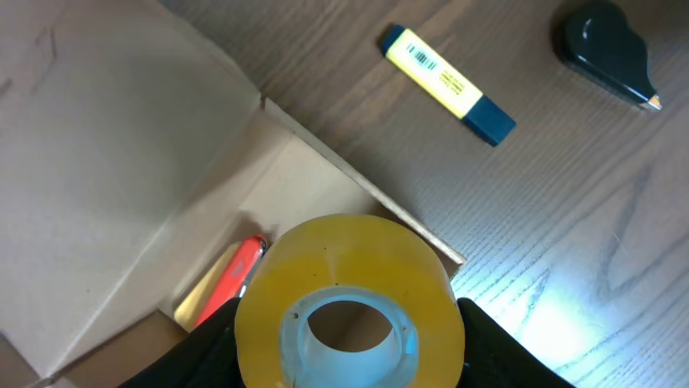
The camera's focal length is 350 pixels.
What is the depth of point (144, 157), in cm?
18.0
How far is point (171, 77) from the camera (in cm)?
18.0
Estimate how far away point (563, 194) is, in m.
0.27
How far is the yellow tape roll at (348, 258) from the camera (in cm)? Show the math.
Actual span ≈ 4.8 cm
Edges: (241, 301), (454, 300)
Span in pixels = sqrt((454 - 241)^2 + (301 - 300)^2) = 213 px
Distance from the camera = focal length * actual span / span in pixels = 350 * 4.8 / 213 = 7.9 cm
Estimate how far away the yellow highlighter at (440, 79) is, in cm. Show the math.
Actual span ≈ 11.6 cm
Edges: (386, 33), (506, 135)
Span in pixels = sqrt((506 - 386)^2 + (135 - 33)^2) = 157 px
Distance from the camera = focal length * actual span / span in pixels = 350 * 11.6 / 157 = 25.9 cm
